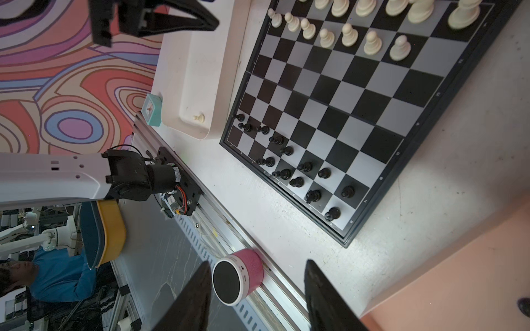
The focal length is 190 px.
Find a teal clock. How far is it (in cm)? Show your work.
Position in the image: (153, 110)
Edge pixels: (150, 125), (152, 94)
Size in the image = sqrt((152 - 150)**2 + (125 - 94)**2) = 31 px
Real size ~ 7.9 cm
Distance from the camera = focal length * real size / size in the image = 190 * 7.9 / 31 = 48.4 cm
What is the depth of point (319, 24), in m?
0.231
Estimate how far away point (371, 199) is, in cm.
19.4
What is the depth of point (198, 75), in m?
0.411
